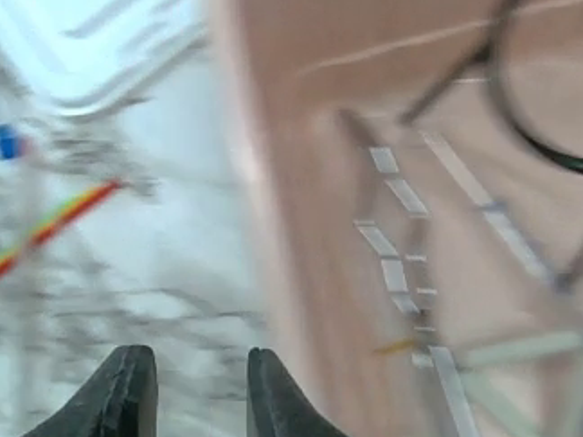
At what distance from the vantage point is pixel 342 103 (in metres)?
0.401

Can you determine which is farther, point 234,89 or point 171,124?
point 171,124

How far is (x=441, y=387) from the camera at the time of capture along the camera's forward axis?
366mm

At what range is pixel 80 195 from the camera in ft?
1.367

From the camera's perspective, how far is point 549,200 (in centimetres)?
38.9

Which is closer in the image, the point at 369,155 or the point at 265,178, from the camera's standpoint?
the point at 265,178

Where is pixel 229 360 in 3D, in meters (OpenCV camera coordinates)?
(-0.032, 0.072, 0.393)

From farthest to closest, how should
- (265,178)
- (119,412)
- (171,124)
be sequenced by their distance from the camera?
(171,124) > (265,178) > (119,412)

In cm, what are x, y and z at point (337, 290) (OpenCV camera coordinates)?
(2.1, 3.5, 37.7)

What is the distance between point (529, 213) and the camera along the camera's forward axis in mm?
388

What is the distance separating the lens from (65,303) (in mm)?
406

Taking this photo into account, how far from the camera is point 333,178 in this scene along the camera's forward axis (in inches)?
15.65

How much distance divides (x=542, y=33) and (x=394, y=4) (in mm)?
91

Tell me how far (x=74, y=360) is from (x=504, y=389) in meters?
0.216

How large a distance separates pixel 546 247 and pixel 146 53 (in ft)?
0.736

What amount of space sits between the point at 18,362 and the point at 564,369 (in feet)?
0.894

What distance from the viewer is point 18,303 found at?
409 mm

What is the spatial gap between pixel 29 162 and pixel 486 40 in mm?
245

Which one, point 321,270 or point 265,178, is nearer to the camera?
point 265,178

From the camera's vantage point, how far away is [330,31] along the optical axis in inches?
13.49

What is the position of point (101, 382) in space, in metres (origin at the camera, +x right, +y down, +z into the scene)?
(-0.030, 0.026, 0.119)

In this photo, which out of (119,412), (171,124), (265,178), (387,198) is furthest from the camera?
(171,124)

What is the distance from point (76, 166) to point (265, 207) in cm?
19.8
